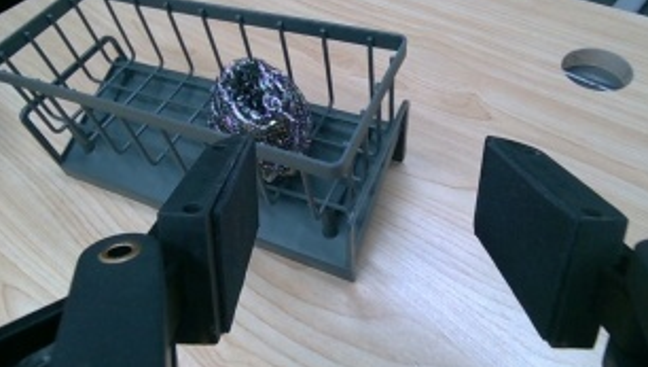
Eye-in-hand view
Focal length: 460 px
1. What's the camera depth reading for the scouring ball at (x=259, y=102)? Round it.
Roughly 22 centimeters.
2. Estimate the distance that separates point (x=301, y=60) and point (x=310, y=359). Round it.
Roughly 24 centimeters.
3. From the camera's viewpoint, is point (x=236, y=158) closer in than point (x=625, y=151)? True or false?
True.
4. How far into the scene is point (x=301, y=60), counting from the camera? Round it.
Roughly 39 centimeters.
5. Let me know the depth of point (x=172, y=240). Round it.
Roughly 7 centimeters.
